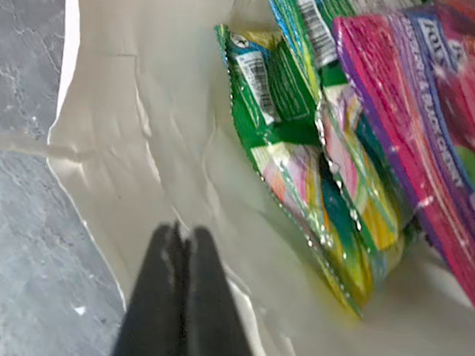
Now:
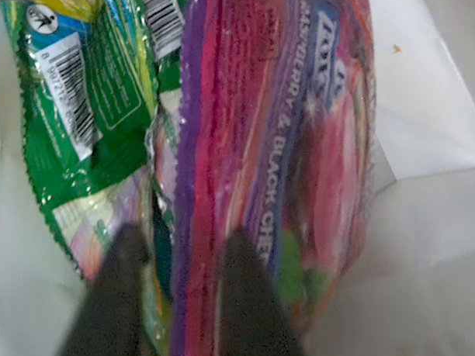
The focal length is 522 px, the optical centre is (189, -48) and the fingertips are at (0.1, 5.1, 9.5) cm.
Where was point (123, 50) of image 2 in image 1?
[295, 61]
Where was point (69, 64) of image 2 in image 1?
[257, 67]
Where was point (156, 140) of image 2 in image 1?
[323, 118]
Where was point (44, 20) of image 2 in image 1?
[240, 41]
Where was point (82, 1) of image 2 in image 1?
[263, 37]
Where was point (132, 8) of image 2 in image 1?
[299, 34]
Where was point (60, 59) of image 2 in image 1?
[251, 62]
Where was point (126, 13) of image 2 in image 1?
[295, 37]
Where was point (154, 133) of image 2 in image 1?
[321, 114]
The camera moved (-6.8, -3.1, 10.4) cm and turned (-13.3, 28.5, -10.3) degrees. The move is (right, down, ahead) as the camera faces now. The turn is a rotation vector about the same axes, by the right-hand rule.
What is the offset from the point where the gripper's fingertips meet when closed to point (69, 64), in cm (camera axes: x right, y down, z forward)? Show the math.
In image 1: (257, 67)
Lens distortion: small, but non-square pixels can throw off triangulation
Estimated depth: about 15.9 cm
Right of the camera: about -3.6 cm
Down from the camera: about 3.2 cm
From the fingertips = (right, down, depth) - fingertips = (-3.6, 3.2, 15.9) - (0.1, 5.1, 9.5) = (-3.7, -1.9, 6.4) cm
Between the fingers? no
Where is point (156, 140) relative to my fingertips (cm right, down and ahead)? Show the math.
In image 1: (323, 118)
Lens distortion: small
With the camera's turn undone = (323, 118) rotated by (13.3, -28.5, 10.3) degrees = (38, -12)
Disparity in y = -12 - 140 = -152 px
Pixels from centre = -12 - (-48) = 36 px
Depth = (focal length * move down - pixels from centre * move ahead) / disparity = (522 * (-3.1) - 36 * 10.4) / (-152) = (-1618.2 - 374.4) / (-152) = -1992.6 / (-152) = 13.1 cm
Right of the camera: about -0.8 cm
Down from the camera: about 4.4 cm
From the fingertips = (right, down, depth) - fingertips = (-0.8, 4.4, 13.1) - (0.1, 5.1, 9.5) = (-0.9, -0.7, 3.6) cm
Between the fingers? no
